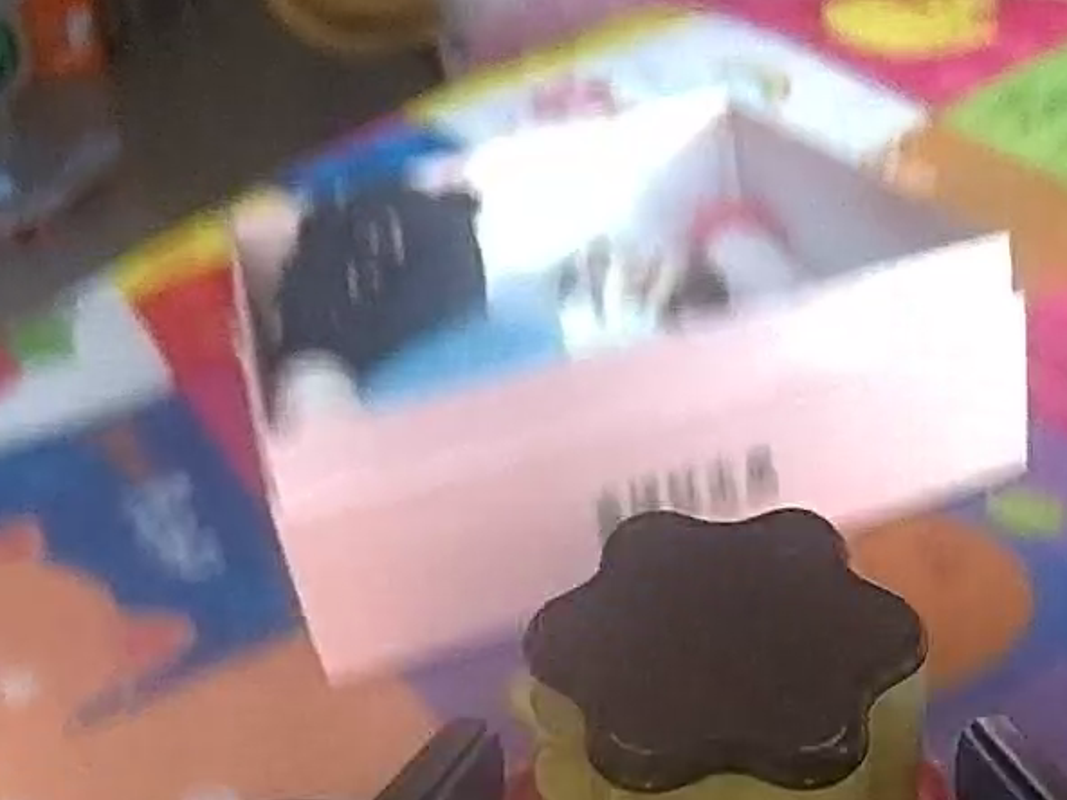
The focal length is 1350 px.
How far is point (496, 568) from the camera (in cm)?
32.2
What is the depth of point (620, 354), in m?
0.31
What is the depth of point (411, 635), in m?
0.32
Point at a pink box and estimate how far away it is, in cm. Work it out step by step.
Location: (873, 391)
Edge pixels: (261, 447), (1010, 263)
Size in pixels = sqrt((1010 - 261)^2 + (447 - 263)^2) = 771 px
Real size ≈ 19.2 cm
Distance = focal length * real size / size in pixels = 1350 * 19.2 / 771 = 33.6 cm
